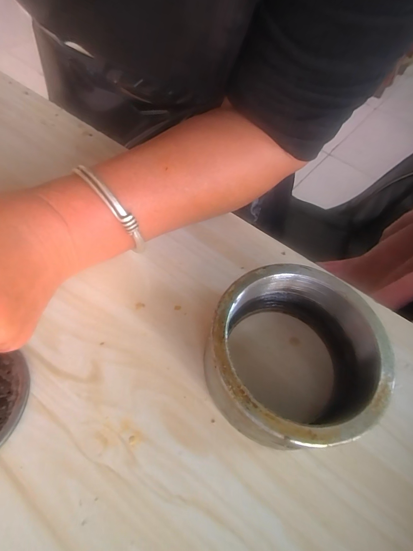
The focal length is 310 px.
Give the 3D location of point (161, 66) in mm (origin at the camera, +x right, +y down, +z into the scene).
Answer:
(-36, -169, 247)

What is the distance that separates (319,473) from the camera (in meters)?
0.181

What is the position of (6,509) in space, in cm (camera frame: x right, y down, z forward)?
(-10.4, 12.2, 16.0)

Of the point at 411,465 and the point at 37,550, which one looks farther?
the point at 411,465

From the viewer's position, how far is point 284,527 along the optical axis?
0.167m

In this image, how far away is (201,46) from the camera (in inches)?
7.97

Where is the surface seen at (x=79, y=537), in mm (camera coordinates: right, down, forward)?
(-65, 133, 156)

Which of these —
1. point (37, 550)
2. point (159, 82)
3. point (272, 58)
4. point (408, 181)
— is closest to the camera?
point (37, 550)

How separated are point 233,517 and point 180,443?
47 mm

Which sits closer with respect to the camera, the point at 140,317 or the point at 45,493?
the point at 45,493

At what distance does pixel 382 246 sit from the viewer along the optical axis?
1.670 feet

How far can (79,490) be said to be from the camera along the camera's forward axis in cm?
16.7

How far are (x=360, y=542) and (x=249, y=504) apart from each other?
6.2 cm

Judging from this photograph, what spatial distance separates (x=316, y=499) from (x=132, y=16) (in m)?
0.304

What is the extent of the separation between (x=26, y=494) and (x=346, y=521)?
0.175 m

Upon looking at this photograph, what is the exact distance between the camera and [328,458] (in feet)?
0.605

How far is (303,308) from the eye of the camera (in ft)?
0.728

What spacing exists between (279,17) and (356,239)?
1.845ft

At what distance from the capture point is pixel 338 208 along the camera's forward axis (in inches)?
29.57

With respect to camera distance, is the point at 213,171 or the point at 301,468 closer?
the point at 301,468

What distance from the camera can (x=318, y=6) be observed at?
0.153 meters

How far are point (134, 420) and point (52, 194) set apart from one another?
0.143 m

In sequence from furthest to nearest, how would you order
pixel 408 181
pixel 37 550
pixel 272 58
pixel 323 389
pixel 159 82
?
pixel 408 181
pixel 159 82
pixel 323 389
pixel 272 58
pixel 37 550
